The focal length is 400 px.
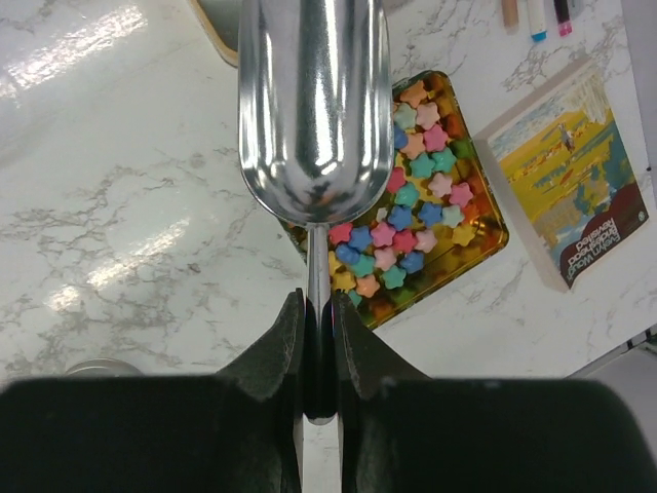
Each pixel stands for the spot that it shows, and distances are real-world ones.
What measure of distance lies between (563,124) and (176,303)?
399 millimetres

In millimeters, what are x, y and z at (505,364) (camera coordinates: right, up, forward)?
(213, -139, 475)

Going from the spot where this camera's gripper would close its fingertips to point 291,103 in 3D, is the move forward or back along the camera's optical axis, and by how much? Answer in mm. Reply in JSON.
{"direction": "back", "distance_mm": 30}

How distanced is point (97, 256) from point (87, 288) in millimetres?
31

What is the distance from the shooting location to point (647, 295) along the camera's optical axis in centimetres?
49.2

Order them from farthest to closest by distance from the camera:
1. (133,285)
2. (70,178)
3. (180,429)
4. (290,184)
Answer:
(133,285), (70,178), (290,184), (180,429)

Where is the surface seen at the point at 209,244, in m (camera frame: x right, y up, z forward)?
(-0.105, 0.002, 0.361)

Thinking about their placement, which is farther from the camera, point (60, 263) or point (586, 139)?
point (586, 139)

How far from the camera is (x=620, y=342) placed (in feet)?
1.658

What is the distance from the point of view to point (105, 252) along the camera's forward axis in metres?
0.344

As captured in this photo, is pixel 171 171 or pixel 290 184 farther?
pixel 171 171

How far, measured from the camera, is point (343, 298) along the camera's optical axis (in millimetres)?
134

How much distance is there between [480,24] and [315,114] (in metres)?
0.320

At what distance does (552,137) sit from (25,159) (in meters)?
0.457

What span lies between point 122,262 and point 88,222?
0.043 m

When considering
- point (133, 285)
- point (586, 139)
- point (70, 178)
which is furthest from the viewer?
point (586, 139)

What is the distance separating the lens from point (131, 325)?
1.205 feet

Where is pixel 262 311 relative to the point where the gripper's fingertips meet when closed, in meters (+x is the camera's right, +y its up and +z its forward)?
(-0.061, -0.042, 0.241)

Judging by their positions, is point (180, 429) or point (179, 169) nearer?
point (180, 429)

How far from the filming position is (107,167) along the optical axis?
1.070 ft

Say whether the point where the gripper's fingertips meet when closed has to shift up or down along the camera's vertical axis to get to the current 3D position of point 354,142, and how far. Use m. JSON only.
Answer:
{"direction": "up", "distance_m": 0.053}

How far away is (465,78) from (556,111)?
0.091 metres

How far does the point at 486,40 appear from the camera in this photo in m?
0.362

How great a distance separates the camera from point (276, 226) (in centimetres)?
37.0

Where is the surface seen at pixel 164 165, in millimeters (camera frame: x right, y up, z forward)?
(-136, 68, 335)

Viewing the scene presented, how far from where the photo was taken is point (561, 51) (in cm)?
38.0

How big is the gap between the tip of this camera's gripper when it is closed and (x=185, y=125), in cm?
24.6
